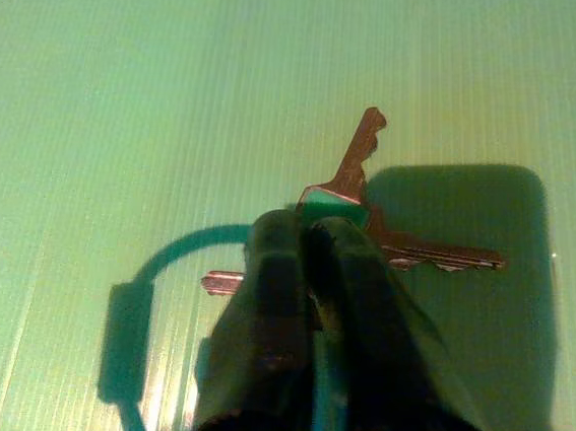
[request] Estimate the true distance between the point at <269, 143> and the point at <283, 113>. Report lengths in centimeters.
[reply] 1.2
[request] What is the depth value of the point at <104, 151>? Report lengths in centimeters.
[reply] 14.3
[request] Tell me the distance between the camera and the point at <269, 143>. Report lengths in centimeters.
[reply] 13.3
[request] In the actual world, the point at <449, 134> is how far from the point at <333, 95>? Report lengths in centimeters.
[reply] 3.8
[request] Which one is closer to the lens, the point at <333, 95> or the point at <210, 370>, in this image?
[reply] point at <210, 370>
